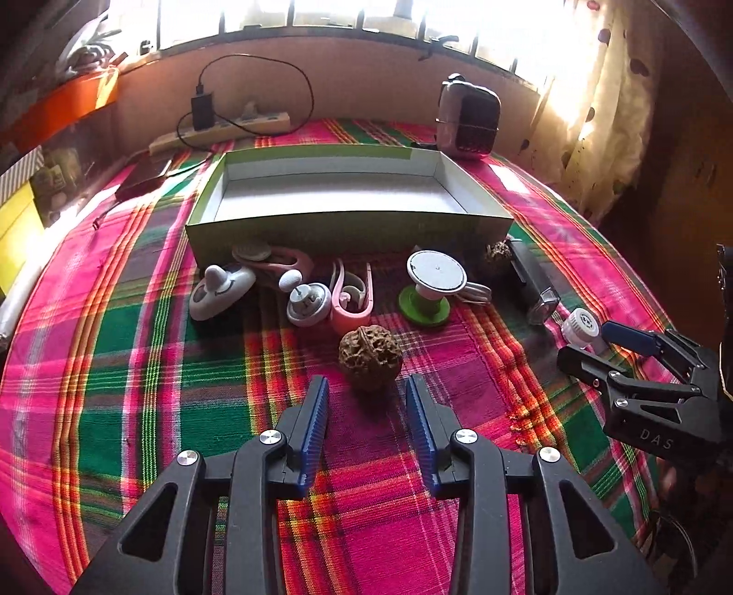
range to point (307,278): 159 mm.
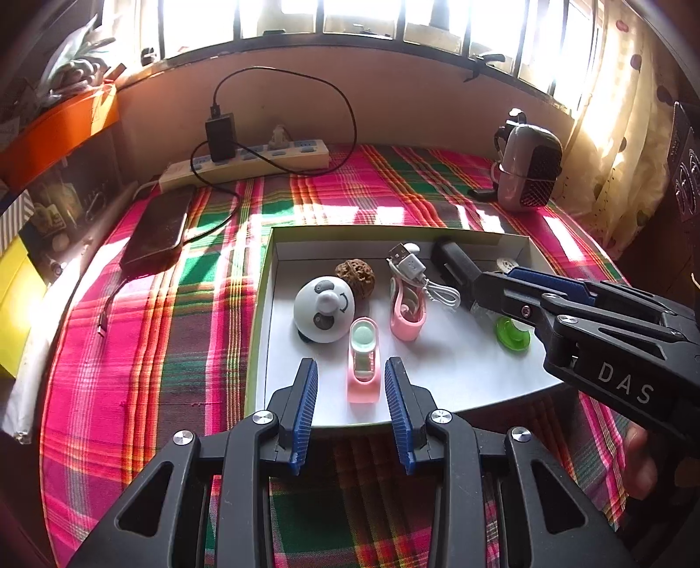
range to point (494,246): 226 mm.
